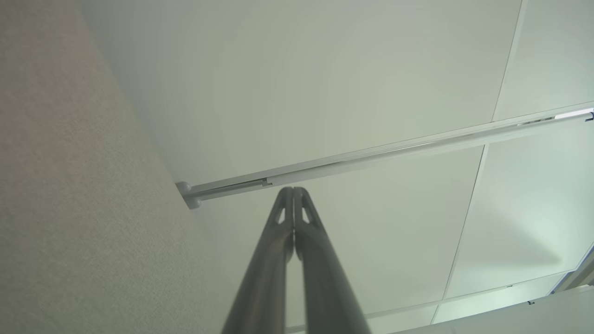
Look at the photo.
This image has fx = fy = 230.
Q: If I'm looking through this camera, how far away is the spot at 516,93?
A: The distance from the camera to the spot at 516,93 comes out to 0.670 m.
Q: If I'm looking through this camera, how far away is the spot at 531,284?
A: The distance from the camera to the spot at 531,284 comes out to 1.237 m.
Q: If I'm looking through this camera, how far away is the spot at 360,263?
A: The distance from the camera to the spot at 360,263 comes out to 1.020 m.
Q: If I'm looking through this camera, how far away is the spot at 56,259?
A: The distance from the camera to the spot at 56,259 comes out to 0.183 m.
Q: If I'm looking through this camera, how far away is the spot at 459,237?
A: The distance from the camera to the spot at 459,237 comes out to 0.980 m.
